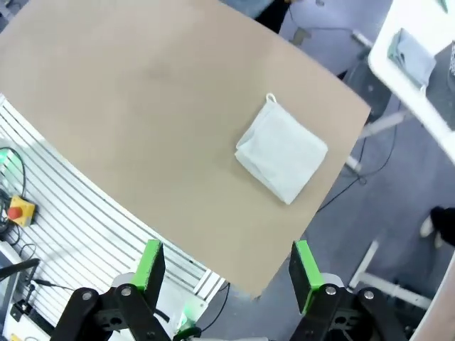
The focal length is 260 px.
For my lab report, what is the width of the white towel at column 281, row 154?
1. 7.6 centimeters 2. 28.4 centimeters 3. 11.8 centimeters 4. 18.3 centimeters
4
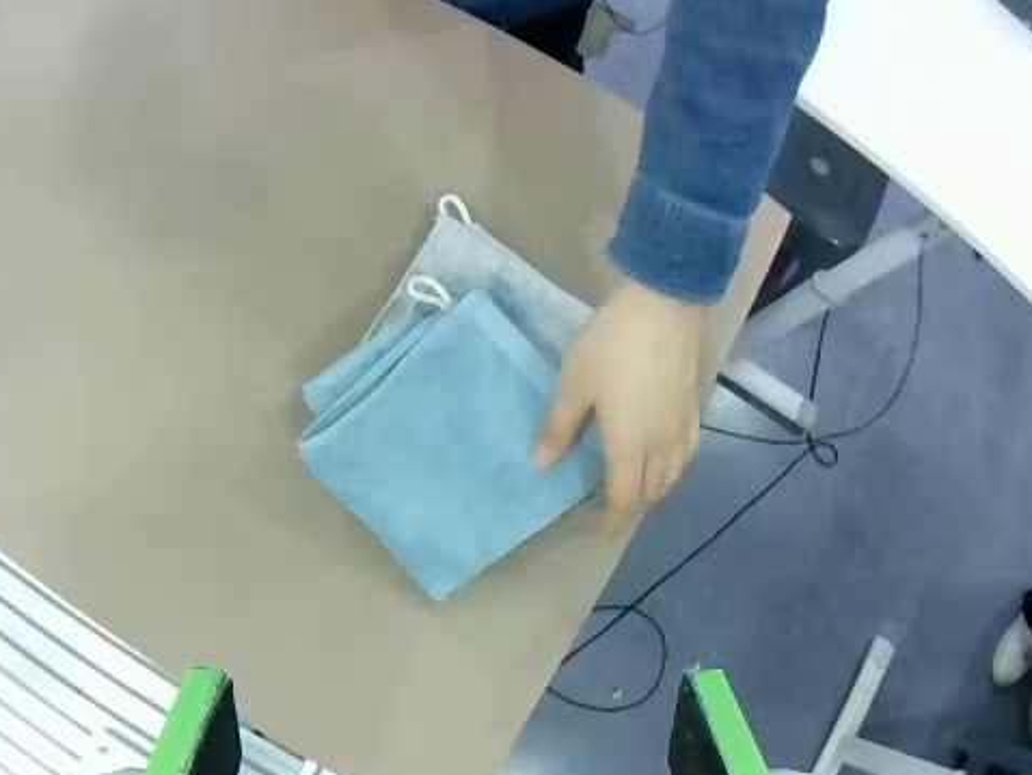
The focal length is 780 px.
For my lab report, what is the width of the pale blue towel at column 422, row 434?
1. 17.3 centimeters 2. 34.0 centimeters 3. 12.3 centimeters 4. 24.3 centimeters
1
